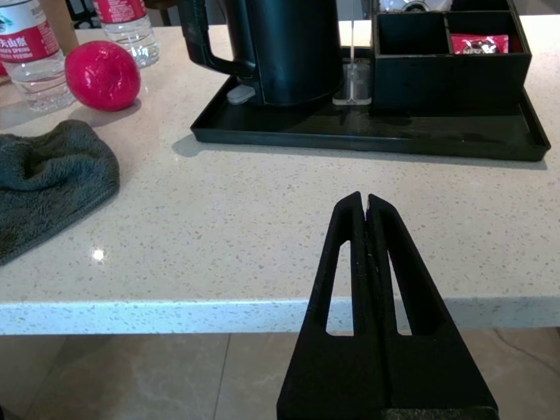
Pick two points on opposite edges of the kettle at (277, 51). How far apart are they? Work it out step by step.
Physical span ≈ 16.7 cm
Edges: (188, 51), (340, 51)
Apparent span = 340 - 188 = 152 px
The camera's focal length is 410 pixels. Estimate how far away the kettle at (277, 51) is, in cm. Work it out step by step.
Distance from the camera = focal length × physical span / apparent span = 410 × 16.7 / 152 = 45.0 cm
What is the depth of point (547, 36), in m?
0.638
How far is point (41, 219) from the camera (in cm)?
35.9
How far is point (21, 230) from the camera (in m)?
0.350
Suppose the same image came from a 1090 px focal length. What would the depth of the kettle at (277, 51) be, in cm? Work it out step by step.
Distance from the camera = focal length × physical span / apparent span = 1090 × 16.7 / 152 = 119.8 cm
